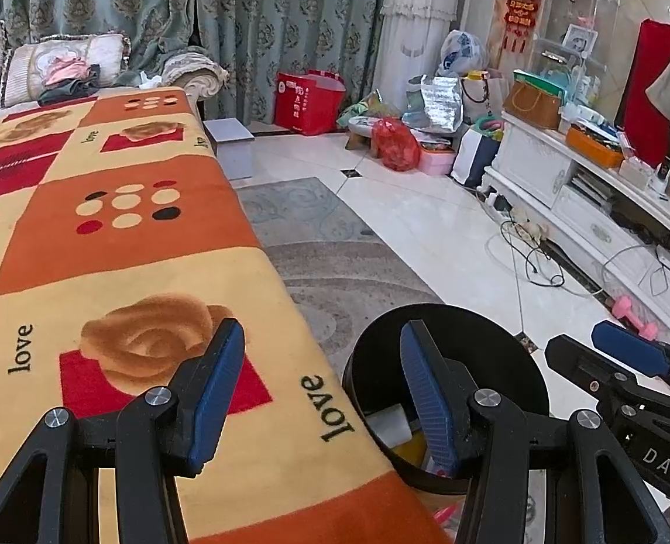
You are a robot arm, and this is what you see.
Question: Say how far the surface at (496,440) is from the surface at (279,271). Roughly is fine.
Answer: 106cm

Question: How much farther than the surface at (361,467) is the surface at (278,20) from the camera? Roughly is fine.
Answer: 152cm

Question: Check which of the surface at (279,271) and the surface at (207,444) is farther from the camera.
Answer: the surface at (279,271)

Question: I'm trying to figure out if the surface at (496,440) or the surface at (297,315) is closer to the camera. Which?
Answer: the surface at (496,440)

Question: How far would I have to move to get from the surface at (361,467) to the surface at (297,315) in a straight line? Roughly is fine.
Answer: 15cm

